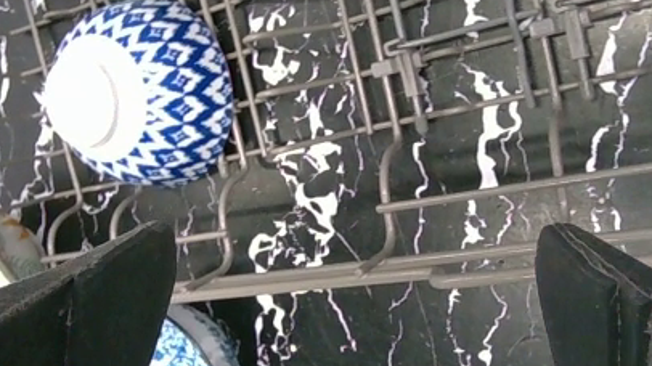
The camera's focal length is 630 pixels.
Hey, how wide's the blue-white bowl near (137, 95)? [mm] Tell me briefly.
=> The span of the blue-white bowl near (137, 95) from edge to edge is 97 mm.
What's the camera's distance to the blue-white bowl near (137, 95)? [mm] Tell me briefly.
=> The camera sees the blue-white bowl near (137, 95) at a depth of 328 mm.
